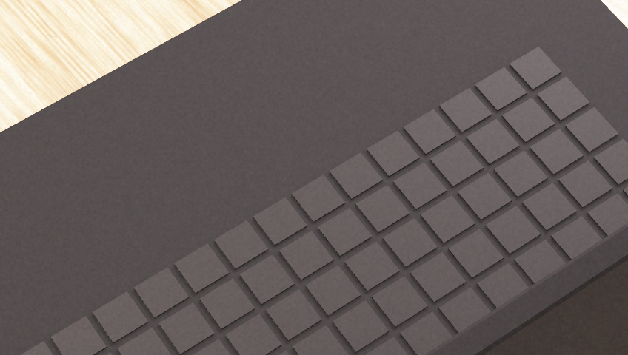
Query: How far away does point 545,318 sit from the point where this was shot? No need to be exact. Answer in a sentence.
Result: I'd estimate 16 inches.
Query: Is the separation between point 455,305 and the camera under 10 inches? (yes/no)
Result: No
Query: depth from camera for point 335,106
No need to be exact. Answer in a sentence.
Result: The depth is 26 inches.
